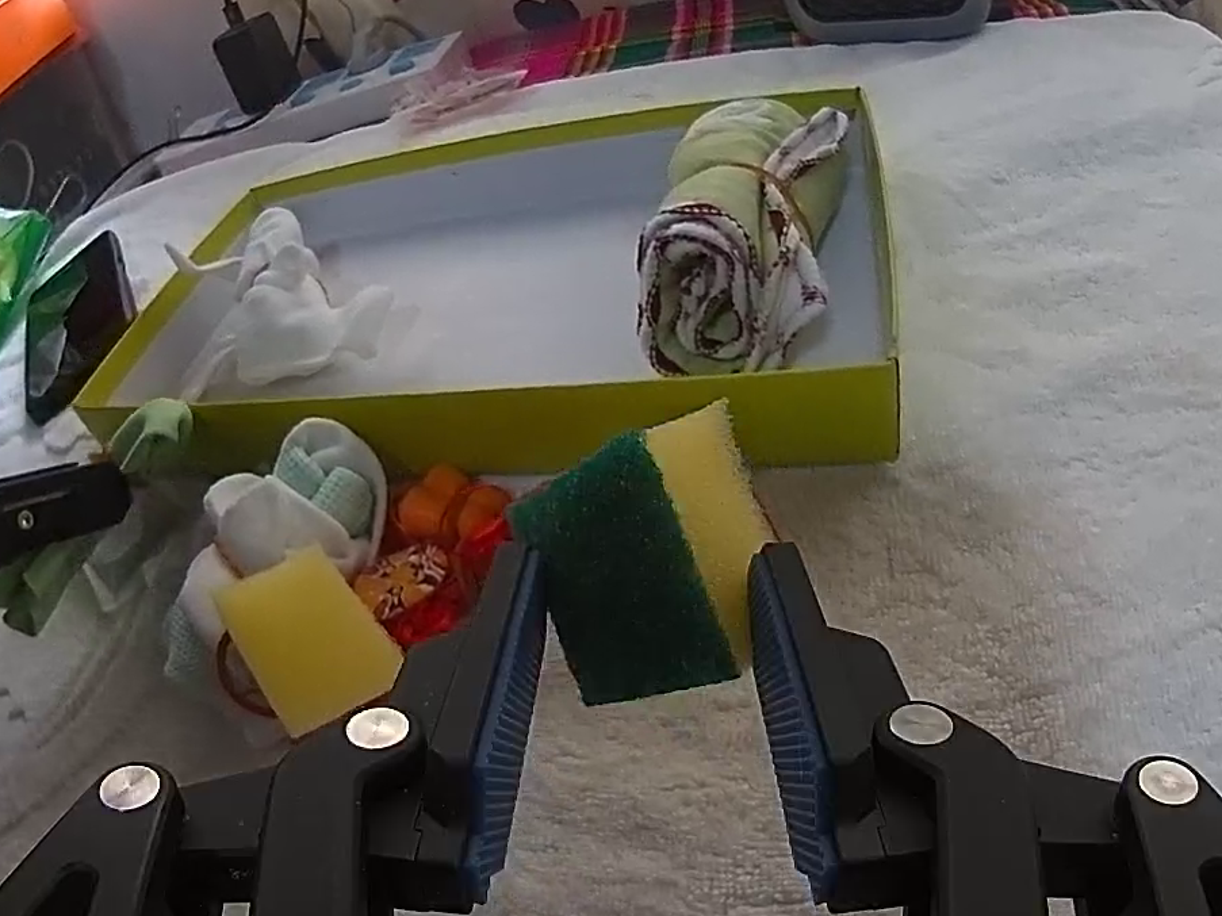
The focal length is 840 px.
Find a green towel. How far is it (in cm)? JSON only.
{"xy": [728, 265], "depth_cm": 20.8}
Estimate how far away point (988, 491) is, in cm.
18.5
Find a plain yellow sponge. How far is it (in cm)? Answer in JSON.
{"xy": [307, 637], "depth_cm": 15.8}
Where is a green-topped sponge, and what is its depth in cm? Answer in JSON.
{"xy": [646, 596], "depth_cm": 10.8}
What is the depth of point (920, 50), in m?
0.398
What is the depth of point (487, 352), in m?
0.268
